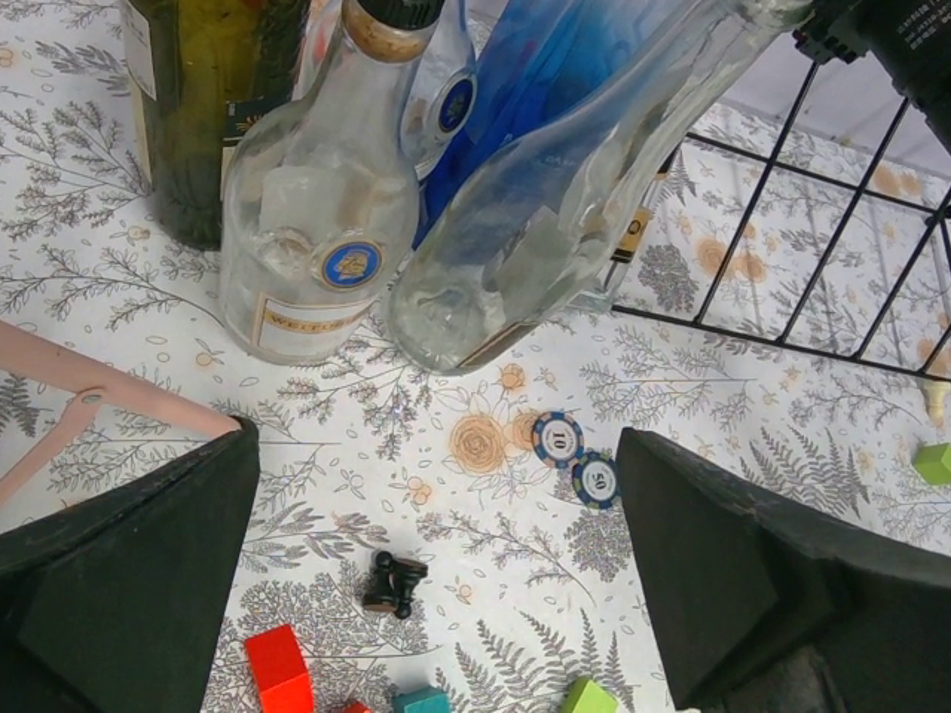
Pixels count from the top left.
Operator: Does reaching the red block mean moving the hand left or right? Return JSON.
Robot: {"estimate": "left"}
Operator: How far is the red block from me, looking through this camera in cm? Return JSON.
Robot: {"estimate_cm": 32.9}
